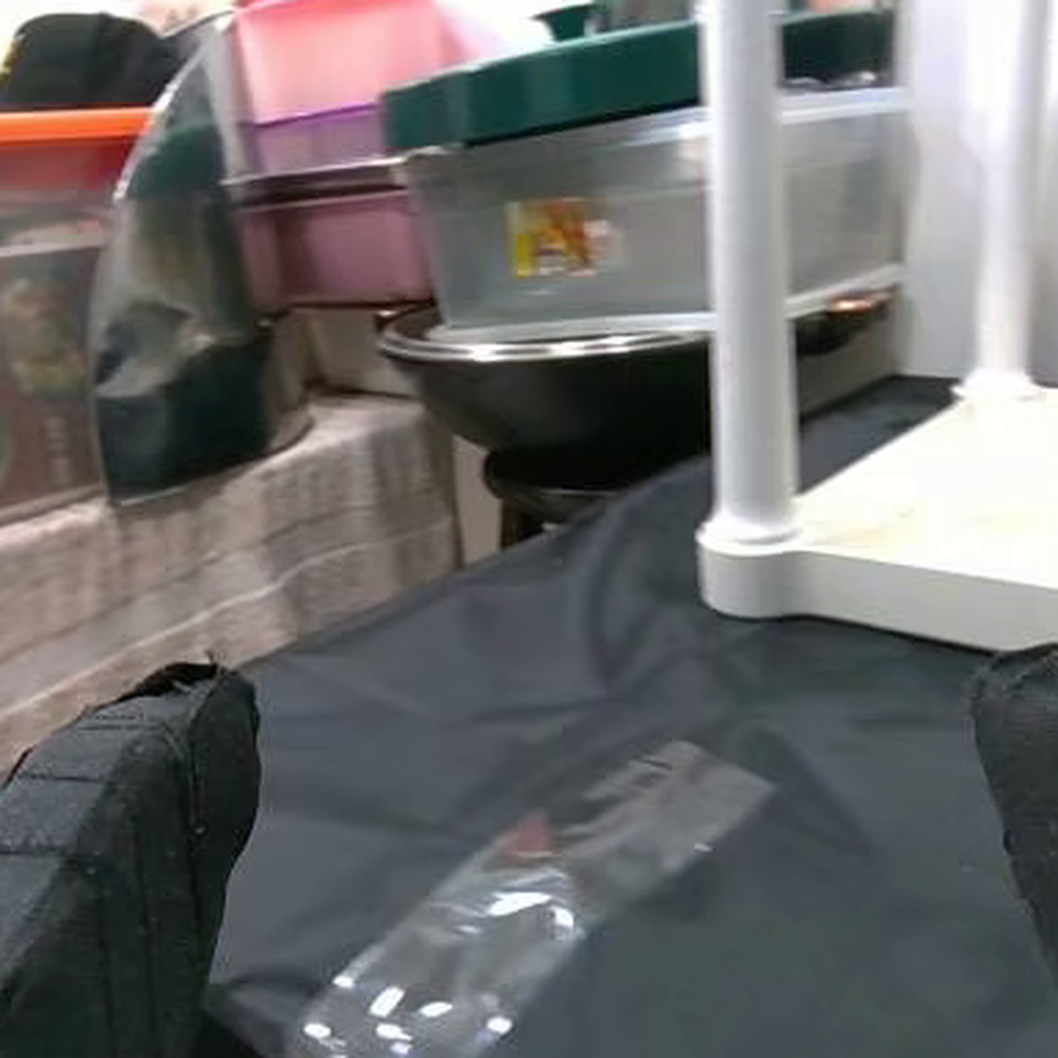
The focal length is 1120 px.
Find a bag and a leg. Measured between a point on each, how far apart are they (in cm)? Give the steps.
Bag: pixel (519, 916), depth ≈ 33.4 cm
Leg: pixel (748, 230), depth ≈ 47.0 cm
Difference in the image plane ≈ 26.6 cm
Depth difference = 47.0 - 33.4 = 13.6 cm
Straight-line distance = sqrt(difference in the image plane^2 + depth difference^2) = sqrt(26.6^2 + 13.6^2) = 29.9 cm
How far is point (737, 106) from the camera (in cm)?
45.4
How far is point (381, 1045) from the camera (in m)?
0.290
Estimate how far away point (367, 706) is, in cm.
47.5
